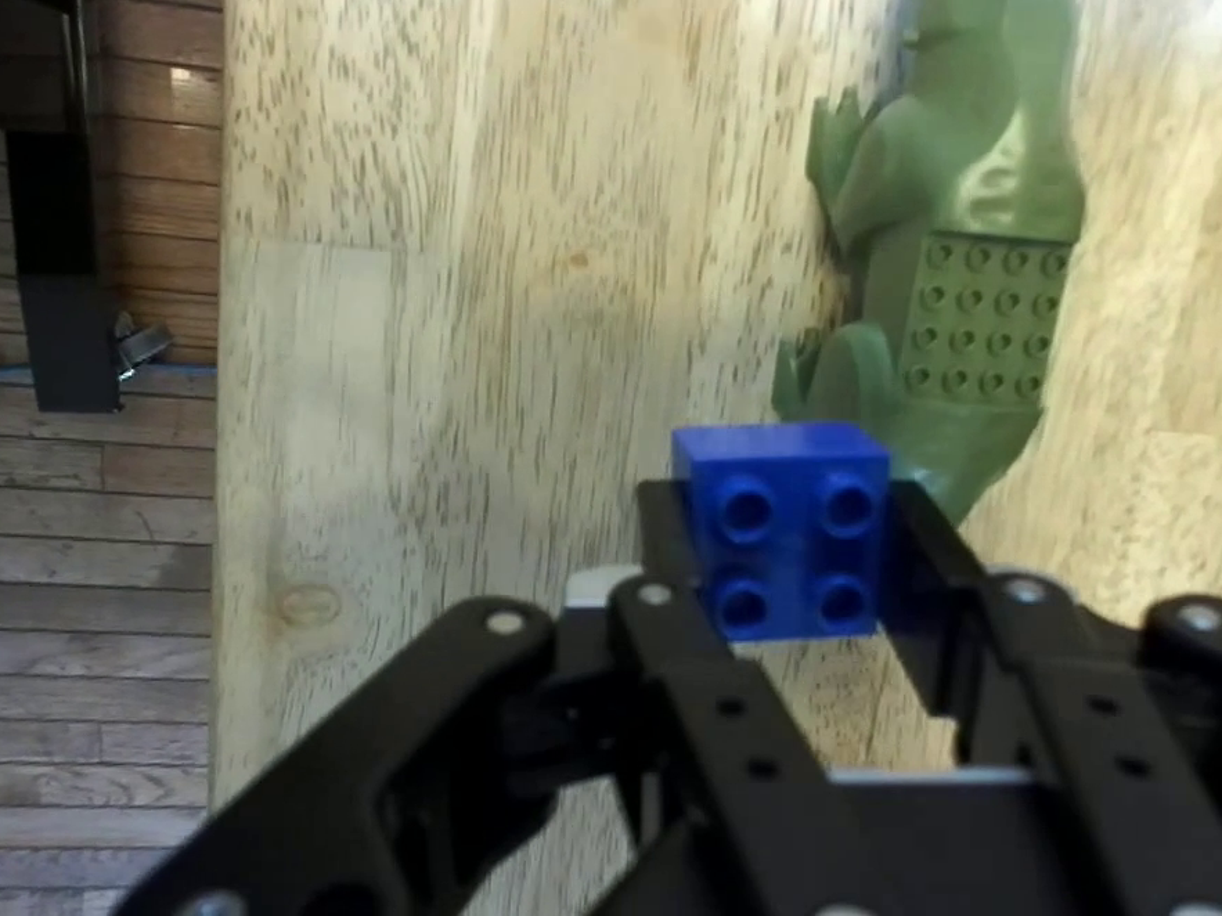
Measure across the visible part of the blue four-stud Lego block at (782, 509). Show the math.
Physical size ≈ 3.6 cm
Endpoints: (780, 423), (787, 641)
Apparent size = √((787 − 780)² + (641 − 423)²) = 218 px
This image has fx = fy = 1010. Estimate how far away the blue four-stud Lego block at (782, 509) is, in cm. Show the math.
Distance = focal length × physical size / apparent size = 1010 × 3.6 / 218 = 16.7 cm
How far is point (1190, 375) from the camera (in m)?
0.27
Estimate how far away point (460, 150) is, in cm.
22.8
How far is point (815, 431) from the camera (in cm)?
17.2
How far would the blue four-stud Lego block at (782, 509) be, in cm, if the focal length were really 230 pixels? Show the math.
Distance = focal length × physical size / apparent size = 230 × 3.6 / 218 = 3.8 cm
